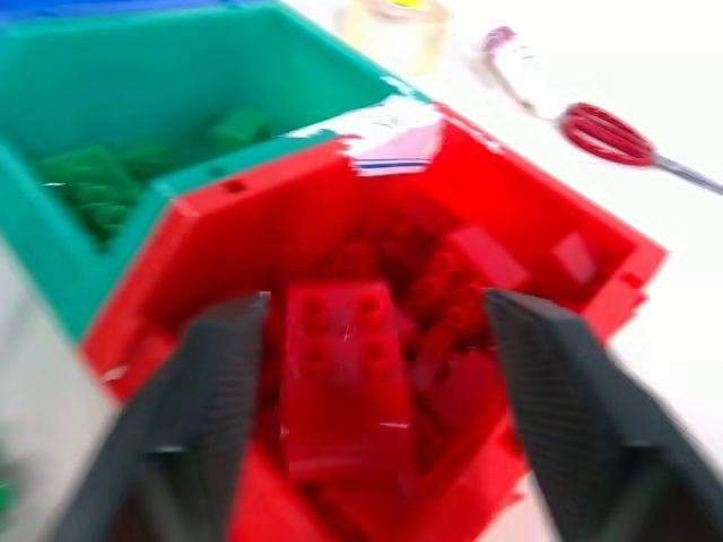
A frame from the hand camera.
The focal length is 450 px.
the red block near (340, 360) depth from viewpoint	128 mm
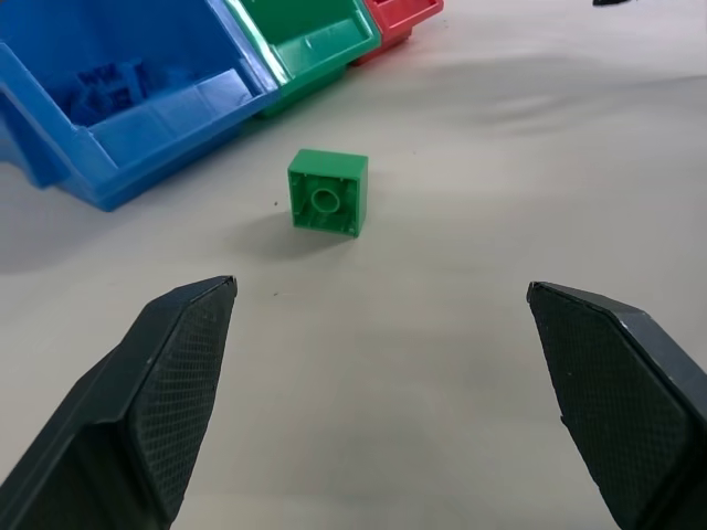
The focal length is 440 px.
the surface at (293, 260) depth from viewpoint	191 mm
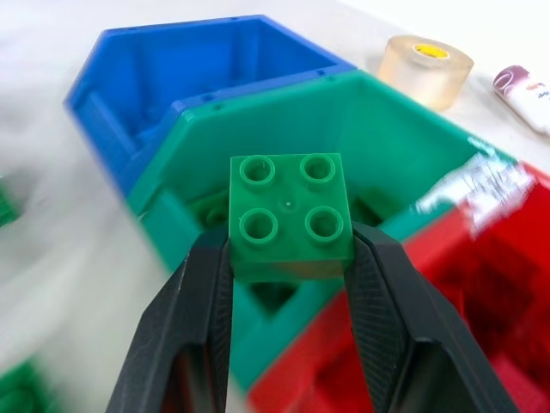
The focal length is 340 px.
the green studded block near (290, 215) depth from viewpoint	93 mm
